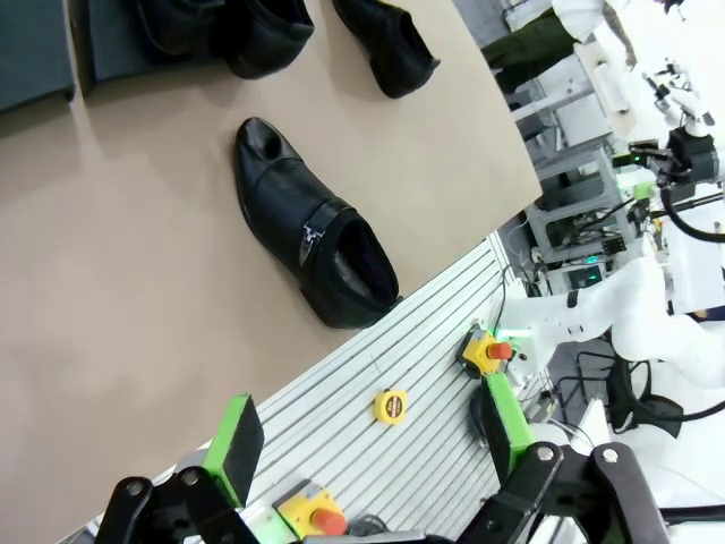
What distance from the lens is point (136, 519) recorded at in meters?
0.08

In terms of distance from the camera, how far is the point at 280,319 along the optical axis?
46.0 centimetres

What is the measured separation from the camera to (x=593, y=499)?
8.2cm

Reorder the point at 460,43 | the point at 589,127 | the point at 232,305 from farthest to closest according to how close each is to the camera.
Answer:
the point at 589,127 > the point at 460,43 > the point at 232,305

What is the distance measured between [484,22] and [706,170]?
12.282 feet

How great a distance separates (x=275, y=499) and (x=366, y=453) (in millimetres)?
186

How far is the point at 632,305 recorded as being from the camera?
0.69 meters

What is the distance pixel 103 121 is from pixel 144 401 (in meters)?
0.29

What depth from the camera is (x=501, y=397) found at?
12.1cm

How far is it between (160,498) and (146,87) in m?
0.45

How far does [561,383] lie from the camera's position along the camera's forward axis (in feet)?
8.85

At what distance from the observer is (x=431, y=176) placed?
2.228ft

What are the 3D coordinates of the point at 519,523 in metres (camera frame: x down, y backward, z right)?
(0.051, -0.072, 0.033)

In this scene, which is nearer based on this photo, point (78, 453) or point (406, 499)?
point (78, 453)

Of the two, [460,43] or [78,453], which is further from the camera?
[460,43]

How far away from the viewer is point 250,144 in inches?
16.88

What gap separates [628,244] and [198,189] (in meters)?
2.52

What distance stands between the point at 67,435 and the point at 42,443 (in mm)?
28

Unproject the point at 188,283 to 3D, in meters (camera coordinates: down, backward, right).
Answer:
(0.005, -0.396, -0.181)

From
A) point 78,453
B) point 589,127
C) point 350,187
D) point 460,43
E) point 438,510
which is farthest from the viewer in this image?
point 589,127

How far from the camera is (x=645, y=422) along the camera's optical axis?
2.38m

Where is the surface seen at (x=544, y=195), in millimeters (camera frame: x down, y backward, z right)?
(-579, -2633, 1248)

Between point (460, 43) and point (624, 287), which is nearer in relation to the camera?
point (624, 287)
